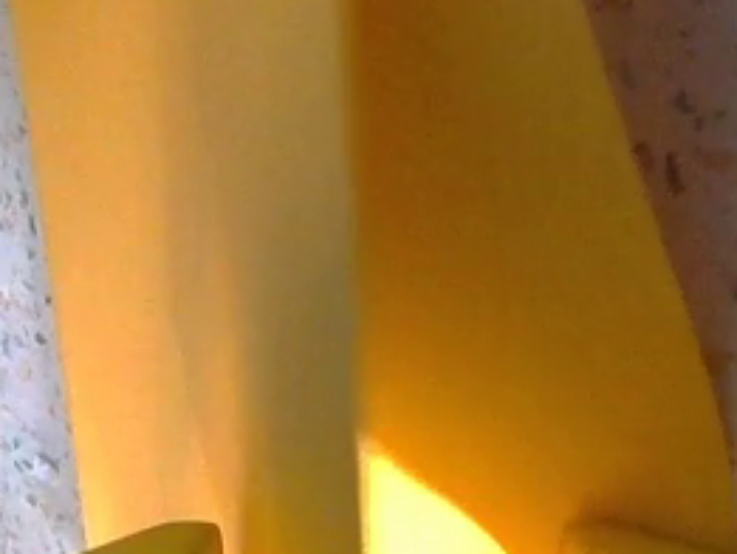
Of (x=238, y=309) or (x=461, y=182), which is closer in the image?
(x=461, y=182)

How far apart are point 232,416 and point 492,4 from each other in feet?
0.191

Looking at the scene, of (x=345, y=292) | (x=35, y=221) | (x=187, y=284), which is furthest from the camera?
(x=35, y=221)

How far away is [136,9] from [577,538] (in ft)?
0.221

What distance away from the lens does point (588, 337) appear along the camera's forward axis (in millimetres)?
85

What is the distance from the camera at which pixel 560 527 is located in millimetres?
93

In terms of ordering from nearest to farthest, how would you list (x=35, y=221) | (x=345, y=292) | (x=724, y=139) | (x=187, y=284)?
(x=724, y=139) < (x=345, y=292) < (x=187, y=284) < (x=35, y=221)

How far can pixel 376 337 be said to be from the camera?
0.098 metres

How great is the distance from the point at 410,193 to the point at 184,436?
2.10 inches

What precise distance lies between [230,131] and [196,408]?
0.117 ft

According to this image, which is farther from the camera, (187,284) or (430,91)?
(187,284)

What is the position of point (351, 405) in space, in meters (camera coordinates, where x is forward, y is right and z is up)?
(0.103, -0.002, -0.012)

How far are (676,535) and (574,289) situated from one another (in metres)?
0.021

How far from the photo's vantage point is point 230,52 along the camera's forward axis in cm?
10.3

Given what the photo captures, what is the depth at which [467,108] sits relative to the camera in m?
0.085

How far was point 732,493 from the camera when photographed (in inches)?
3.23

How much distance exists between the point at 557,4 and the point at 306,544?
0.205ft

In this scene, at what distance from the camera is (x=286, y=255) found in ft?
0.344

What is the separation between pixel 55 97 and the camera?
132 millimetres

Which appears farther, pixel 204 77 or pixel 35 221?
pixel 35 221

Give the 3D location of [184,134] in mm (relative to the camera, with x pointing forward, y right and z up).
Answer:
(113, -19, 15)

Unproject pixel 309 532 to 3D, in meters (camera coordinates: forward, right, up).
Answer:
(0.114, -0.006, -0.025)

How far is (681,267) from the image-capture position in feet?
0.258
